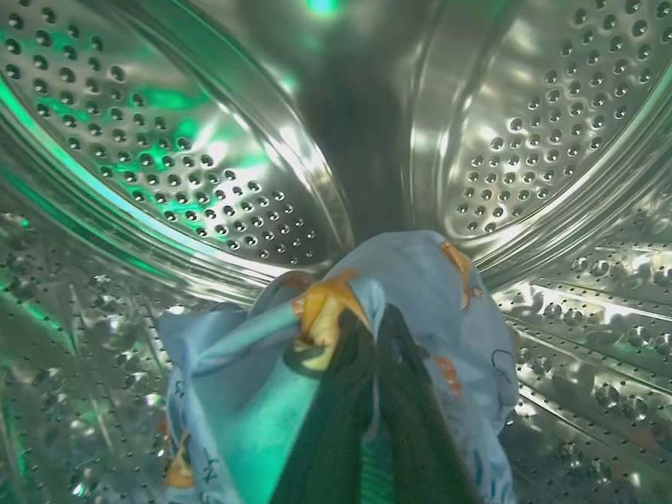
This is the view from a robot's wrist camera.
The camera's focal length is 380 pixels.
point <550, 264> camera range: 26 cm
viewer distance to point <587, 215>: 24 cm
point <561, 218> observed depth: 25 cm
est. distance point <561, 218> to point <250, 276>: 25 cm
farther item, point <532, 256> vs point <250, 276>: Point <250, 276>
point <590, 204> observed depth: 24 cm
